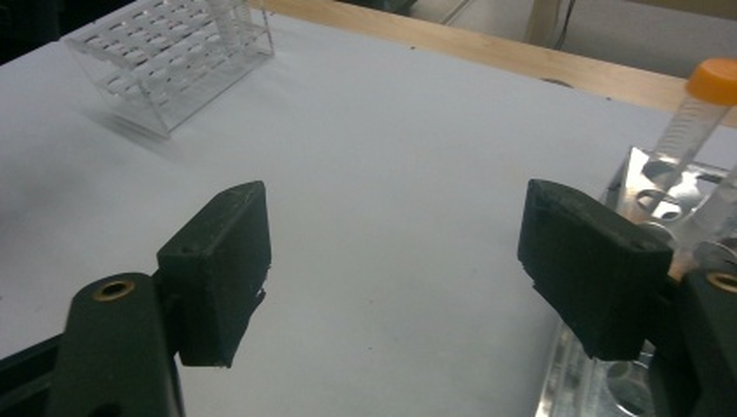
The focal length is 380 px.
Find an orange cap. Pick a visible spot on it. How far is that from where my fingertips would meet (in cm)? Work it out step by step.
Where the fingertips would meet: at (397, 237), depth ≈ 11.2 cm
Orange cap: at (713, 82), depth ≈ 15.0 cm
Ahead = object depth - fingertip depth = 15.0 - 11.2 = 3.8 cm
Right of the fingertips ≈ 13.0 cm
Down from the fingertips ≈ -5.9 cm
Total distance = √(ahead² + right² + down²) = √(3.8² + 13.0² + (-5.9)²) = 14.8 cm
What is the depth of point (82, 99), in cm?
37.9
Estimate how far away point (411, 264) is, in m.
0.248
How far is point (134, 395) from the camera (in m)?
0.049
